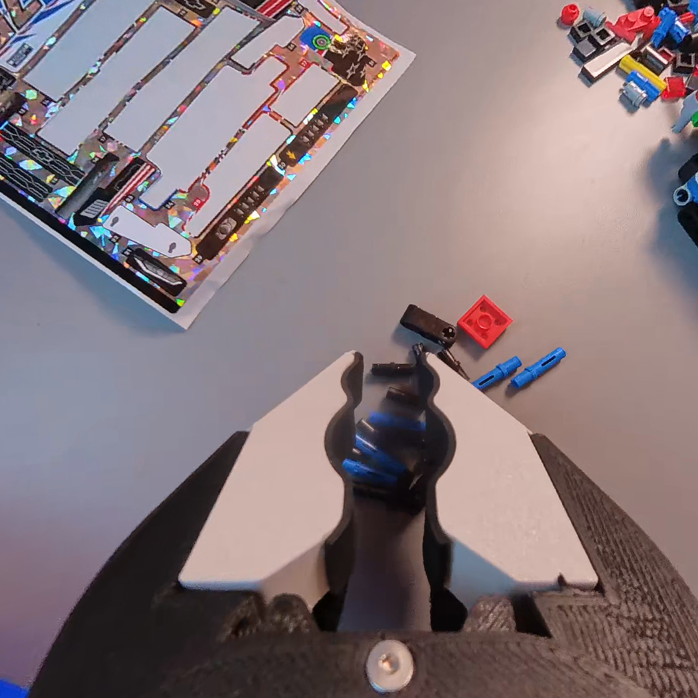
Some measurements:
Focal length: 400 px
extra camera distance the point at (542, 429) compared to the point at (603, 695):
10.8 cm.
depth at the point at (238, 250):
18.0 cm.
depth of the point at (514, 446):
8.5 cm.
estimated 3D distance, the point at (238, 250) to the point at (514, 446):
14.1 cm.
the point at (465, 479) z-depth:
7.8 cm.
